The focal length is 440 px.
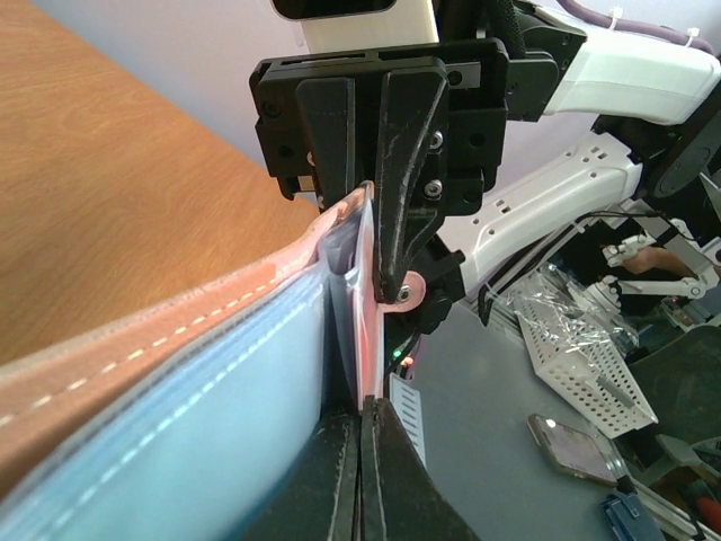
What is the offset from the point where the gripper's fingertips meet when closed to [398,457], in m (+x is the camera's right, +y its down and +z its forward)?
(0.006, -0.004, -0.027)

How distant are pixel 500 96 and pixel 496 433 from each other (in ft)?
1.55

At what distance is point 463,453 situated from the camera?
47.1cm

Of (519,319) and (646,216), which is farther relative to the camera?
(519,319)

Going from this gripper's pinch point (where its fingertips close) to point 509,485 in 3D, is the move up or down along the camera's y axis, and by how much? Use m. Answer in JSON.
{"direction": "down", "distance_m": 0.206}

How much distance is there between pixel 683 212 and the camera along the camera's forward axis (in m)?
0.67

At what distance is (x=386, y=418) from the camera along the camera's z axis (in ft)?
0.27

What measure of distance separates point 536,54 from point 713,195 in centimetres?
50.6

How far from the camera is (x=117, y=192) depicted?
425 millimetres

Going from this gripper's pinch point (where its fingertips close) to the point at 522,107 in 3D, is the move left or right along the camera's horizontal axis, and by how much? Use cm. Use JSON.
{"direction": "right", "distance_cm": 9.6}

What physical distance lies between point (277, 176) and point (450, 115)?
0.258 ft

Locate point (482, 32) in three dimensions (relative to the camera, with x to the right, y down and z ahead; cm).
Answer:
(6.9, -12.9, 24.0)

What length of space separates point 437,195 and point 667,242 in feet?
2.35

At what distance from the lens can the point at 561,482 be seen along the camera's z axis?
55.1cm

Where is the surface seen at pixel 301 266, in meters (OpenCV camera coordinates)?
(-0.011, 0.000, 0.089)

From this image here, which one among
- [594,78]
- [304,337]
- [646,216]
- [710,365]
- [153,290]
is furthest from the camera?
[710,365]

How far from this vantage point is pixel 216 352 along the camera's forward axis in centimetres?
6.6

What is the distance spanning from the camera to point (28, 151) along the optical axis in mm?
390

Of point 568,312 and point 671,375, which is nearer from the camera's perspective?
point 568,312

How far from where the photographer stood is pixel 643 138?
400mm

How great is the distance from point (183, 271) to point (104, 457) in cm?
38.1

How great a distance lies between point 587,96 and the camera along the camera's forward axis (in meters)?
0.30

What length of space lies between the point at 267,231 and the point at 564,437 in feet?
1.63

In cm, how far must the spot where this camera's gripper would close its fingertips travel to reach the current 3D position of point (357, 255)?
3.7

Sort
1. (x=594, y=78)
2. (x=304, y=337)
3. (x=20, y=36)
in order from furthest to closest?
(x=20, y=36) → (x=594, y=78) → (x=304, y=337)

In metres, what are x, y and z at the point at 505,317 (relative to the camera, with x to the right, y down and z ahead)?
(0.279, 0.094, 0.829)
